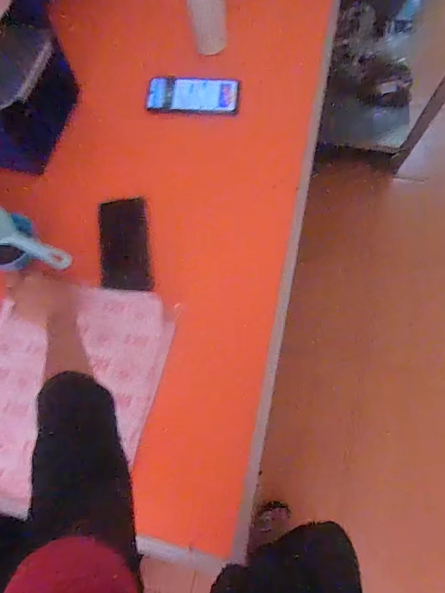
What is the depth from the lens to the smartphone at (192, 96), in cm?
69.9
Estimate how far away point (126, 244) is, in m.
0.588
